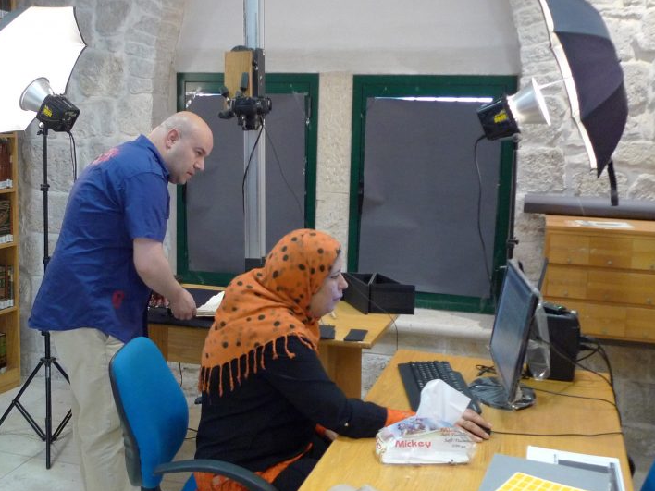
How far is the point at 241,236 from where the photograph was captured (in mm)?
4354

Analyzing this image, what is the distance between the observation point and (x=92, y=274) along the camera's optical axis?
2.64 meters

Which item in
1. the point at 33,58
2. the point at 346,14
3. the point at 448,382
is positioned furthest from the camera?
the point at 346,14

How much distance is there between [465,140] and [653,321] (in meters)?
1.34

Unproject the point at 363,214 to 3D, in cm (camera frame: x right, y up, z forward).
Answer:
(20, 17, 413)

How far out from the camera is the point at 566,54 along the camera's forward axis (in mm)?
2292

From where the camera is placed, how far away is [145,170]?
259 centimetres

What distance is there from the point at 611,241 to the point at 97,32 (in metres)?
2.95

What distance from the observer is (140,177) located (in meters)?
2.57

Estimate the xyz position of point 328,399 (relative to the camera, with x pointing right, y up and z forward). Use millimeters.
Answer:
(2, -406, 1948)

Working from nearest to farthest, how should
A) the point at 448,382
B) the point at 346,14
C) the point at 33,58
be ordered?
the point at 448,382 < the point at 33,58 < the point at 346,14

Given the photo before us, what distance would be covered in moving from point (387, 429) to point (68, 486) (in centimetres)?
190

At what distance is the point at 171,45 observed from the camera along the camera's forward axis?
420cm

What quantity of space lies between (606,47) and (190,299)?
5.62 ft

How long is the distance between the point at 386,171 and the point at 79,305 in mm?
1976

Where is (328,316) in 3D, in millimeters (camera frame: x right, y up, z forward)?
(4, -311, 3227)

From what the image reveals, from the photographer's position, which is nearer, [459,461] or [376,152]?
[459,461]

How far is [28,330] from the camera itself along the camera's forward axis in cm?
449

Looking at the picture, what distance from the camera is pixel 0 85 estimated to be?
3.18 meters

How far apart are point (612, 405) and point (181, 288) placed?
1525 millimetres

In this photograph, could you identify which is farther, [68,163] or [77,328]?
[68,163]

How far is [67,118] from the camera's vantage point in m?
3.10

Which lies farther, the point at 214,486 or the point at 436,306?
the point at 436,306
